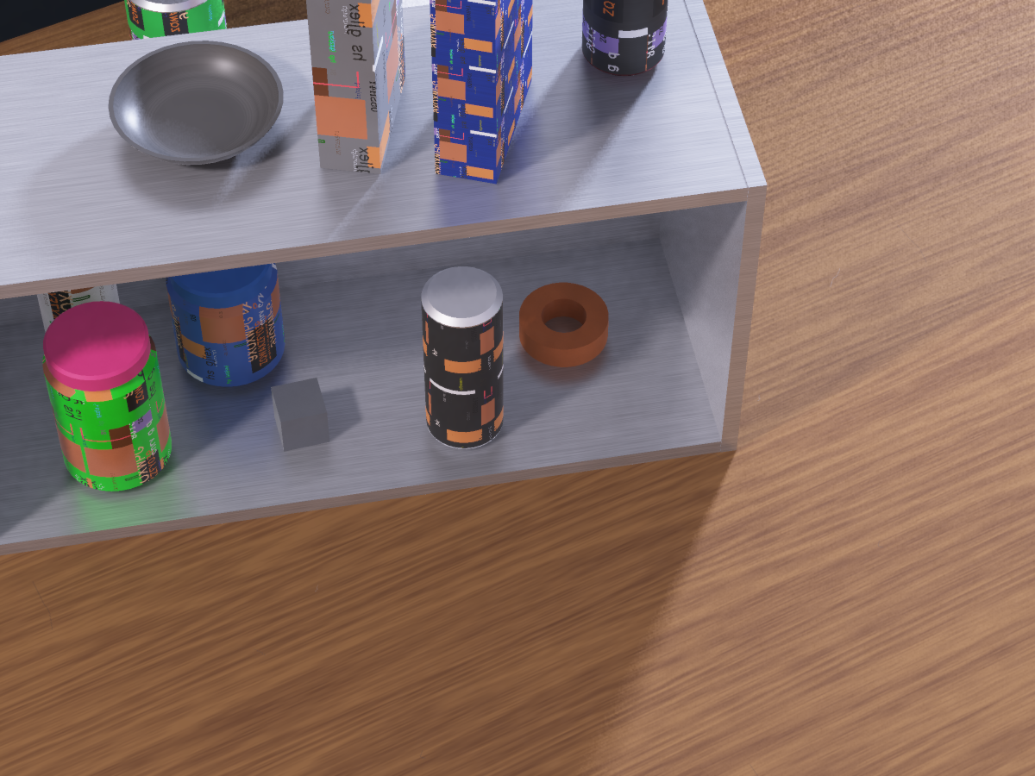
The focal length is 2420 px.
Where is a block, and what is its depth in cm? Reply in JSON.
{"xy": [300, 414], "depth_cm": 163.3}
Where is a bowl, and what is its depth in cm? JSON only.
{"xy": [196, 102], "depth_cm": 151.1}
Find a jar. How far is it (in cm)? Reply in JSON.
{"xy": [106, 396], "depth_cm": 155.1}
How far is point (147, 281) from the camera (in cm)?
171.9
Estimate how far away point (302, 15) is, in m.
1.956
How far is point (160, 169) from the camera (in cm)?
147.8
